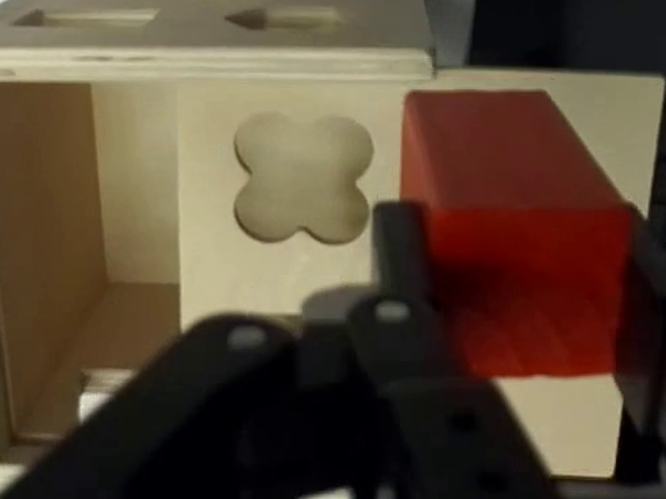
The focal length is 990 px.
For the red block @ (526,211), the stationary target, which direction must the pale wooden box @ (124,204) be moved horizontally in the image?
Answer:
right
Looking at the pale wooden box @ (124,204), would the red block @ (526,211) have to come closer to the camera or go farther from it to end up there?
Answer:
farther
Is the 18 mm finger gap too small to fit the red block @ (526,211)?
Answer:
yes
